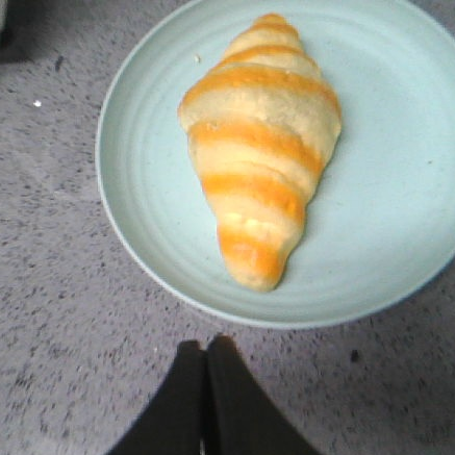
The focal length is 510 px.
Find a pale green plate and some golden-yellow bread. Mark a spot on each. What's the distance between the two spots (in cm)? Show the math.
Pale green plate: pixel (399, 202), depth ≈ 26.5 cm
Golden-yellow bread: pixel (260, 119), depth ≈ 24.1 cm
Gap in the image plane ≈ 8.3 cm
Depth gap = 26.5 - 24.1 = 2.4 cm
Total distance = √(gap in the image plane² + depth gap²) = √(8.3² + 2.4²) = 8.6 cm
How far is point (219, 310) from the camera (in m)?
0.24
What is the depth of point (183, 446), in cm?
7.3
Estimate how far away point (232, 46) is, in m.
0.27
